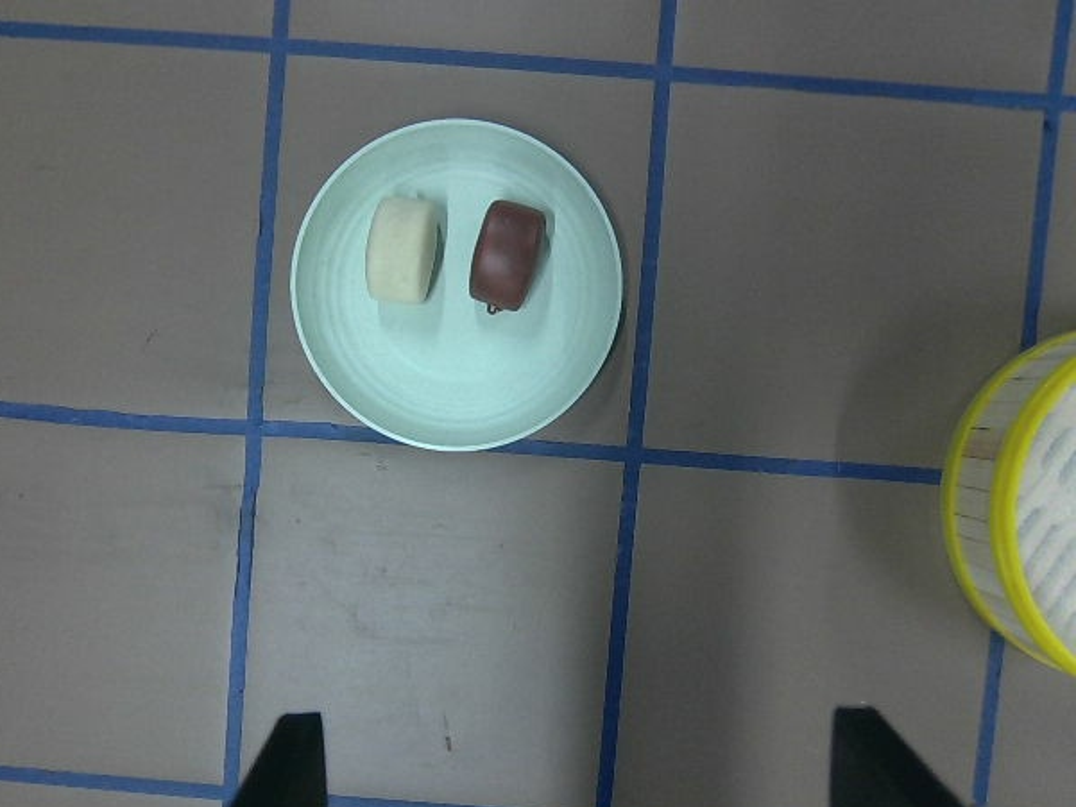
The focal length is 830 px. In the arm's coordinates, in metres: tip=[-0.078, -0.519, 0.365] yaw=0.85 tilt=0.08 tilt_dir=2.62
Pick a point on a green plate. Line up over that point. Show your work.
Green plate: at (441, 374)
Going straight down, the gripper lands at: (537, 505)
Offset right in the image ≈ -0.060 m
Offset up in the image ≈ 0.084 m
Image right, in the arm's axes = (cos(yaw), sin(yaw)) = (cos(0.85), sin(0.85)) = (0.660, 0.751)
Image up, in the arm's axes = (-sin(yaw), cos(yaw)) = (-0.751, 0.660)
Move = offset right * image right + offset up * image up = -0.060 * (0.660, 0.751) + 0.084 * (-0.751, 0.660) = (-0.103, 0.010) m
Target = tip + move = (-0.078, -0.519) + (-0.103, 0.010) = (-0.181, -0.509) m
Length of the move = sqrt((-0.103)^2 + 0.010^2) = 0.103 m
Lined up to begin with (within 0.02 m)? 0.103 >= 0.02, so no
